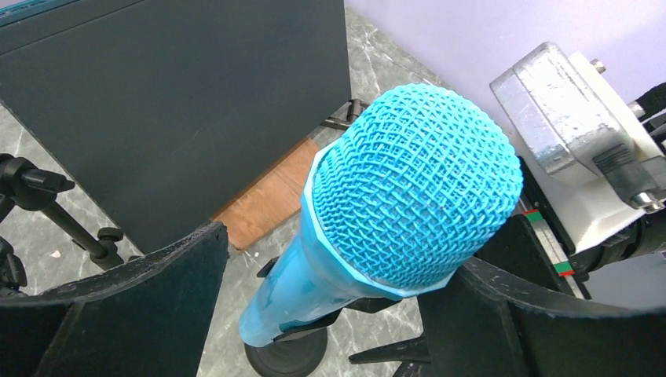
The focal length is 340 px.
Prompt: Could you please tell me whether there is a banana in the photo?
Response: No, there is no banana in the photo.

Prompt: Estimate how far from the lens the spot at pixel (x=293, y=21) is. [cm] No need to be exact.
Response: 46

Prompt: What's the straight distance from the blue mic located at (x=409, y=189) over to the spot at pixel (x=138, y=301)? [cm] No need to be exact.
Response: 7

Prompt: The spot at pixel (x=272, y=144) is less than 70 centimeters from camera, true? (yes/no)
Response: Yes

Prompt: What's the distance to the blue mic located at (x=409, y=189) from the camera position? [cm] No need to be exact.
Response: 7

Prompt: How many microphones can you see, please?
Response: There is one microphone.

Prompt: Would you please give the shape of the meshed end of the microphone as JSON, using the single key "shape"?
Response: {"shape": "rounded"}

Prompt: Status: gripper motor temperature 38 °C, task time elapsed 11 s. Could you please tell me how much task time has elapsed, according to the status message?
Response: 11 s

